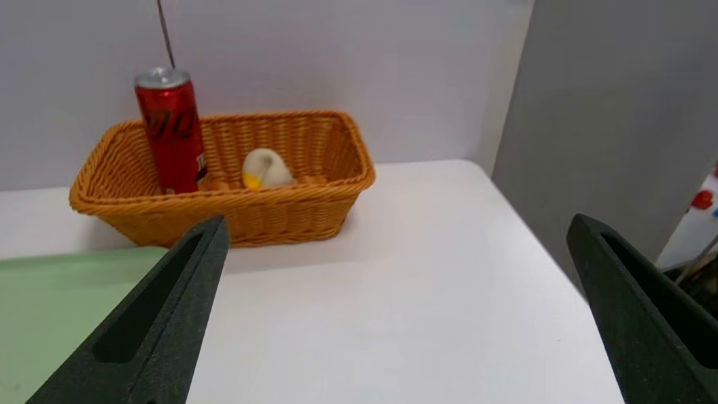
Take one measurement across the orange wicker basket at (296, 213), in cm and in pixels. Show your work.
Actual span ≈ 28.2 cm
Edge pixels: (71, 189), (374, 173)
Apparent span = sqrt((374 - 71)^2 + (189 - 173)^2) = 303 px
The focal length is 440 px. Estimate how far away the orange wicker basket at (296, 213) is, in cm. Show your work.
Distance = focal length * actual span / apparent span = 440 * 28.2 / 303 = 41.0 cm
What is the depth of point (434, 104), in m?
0.589
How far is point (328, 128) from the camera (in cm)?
56.4
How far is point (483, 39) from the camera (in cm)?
54.3
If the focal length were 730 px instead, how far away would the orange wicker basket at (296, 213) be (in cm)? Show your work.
Distance = focal length * actual span / apparent span = 730 * 28.2 / 303 = 67.9 cm
